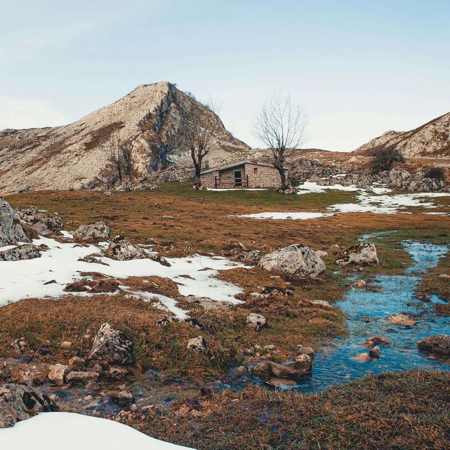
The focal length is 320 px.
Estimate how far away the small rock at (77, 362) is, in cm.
711.3
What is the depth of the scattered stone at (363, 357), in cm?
820.3
